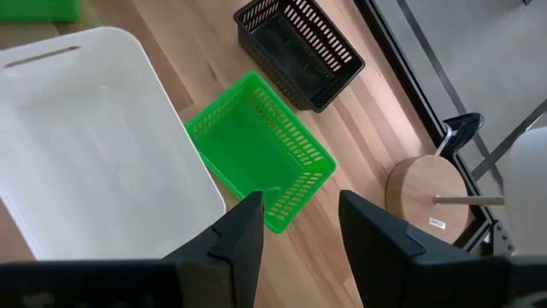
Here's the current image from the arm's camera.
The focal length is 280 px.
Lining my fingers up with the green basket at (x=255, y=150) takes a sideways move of 1.5 in left.
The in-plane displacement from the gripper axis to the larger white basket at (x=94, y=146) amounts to 8.3 in left and 1.6 in down.
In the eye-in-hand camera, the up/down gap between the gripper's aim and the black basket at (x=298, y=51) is 2.2 in up.
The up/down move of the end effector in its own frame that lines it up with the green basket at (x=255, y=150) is 2.6 in down.
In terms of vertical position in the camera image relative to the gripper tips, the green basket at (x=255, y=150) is further up.
